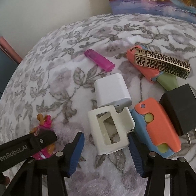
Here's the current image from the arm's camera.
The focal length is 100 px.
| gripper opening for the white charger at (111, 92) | 4.1cm |
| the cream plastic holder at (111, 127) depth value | 13.4cm |
